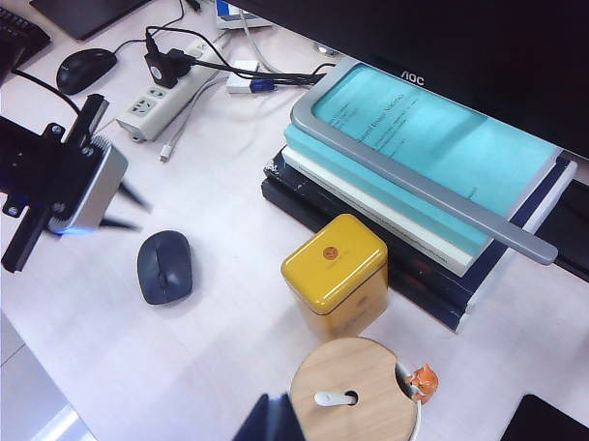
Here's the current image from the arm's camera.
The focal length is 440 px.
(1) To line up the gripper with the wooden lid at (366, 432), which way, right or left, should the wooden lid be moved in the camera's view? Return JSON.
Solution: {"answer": "left"}
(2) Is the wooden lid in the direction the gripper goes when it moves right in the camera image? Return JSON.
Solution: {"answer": "yes"}
